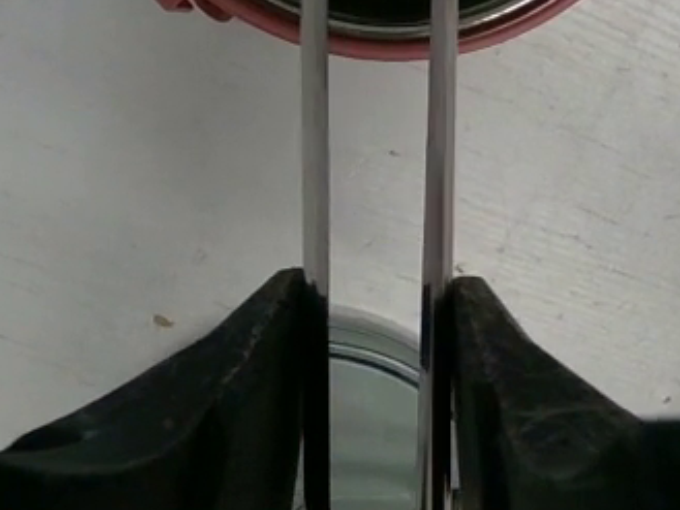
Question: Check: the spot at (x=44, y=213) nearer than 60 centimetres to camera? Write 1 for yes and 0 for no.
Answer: 1

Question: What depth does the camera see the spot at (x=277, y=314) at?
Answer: Around 12.4 centimetres.

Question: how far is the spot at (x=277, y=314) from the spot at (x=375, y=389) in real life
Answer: Around 16.8 centimetres.

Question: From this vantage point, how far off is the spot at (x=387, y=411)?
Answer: Around 28.9 centimetres.

